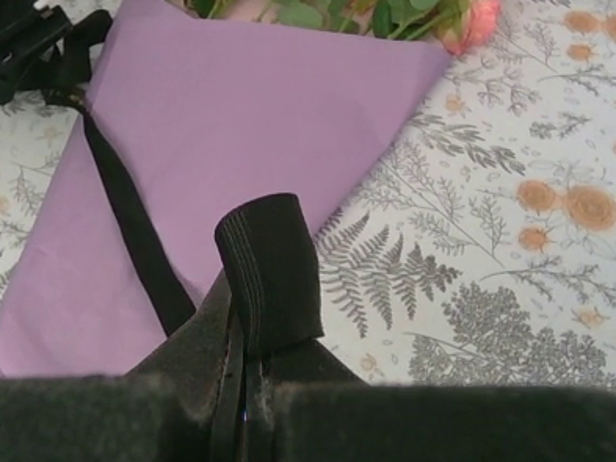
what is distance of point column 104, row 74 to the camera Answer: 50.0 centimeters.
Depth reading at point column 237, row 173? Answer: 46.9 centimeters.
Depth of point column 402, row 293 from the viewer? Answer: 45.9 centimeters.
distance camera point column 344, row 50 Answer: 52.1 centimeters.
